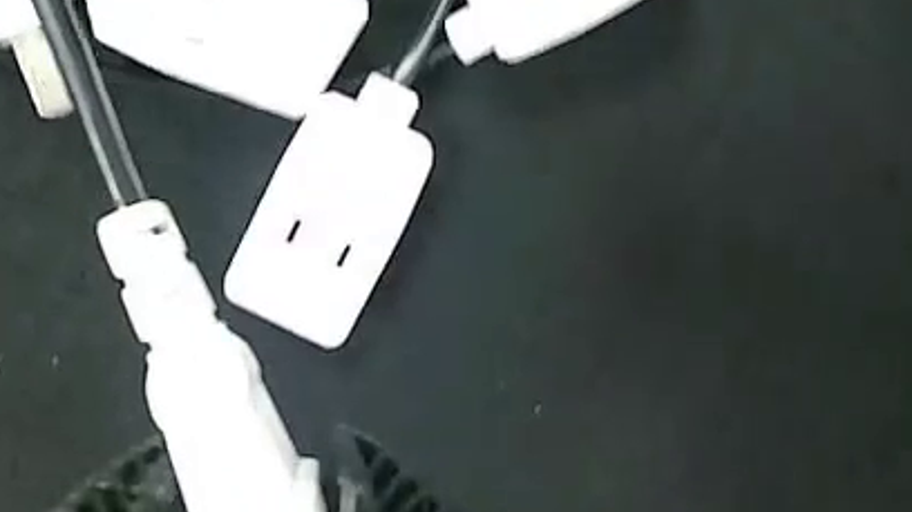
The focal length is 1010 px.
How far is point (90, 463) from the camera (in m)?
0.250
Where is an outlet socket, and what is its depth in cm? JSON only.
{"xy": [329, 217], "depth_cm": 21.2}
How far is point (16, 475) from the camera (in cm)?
24.9
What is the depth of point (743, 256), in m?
0.244
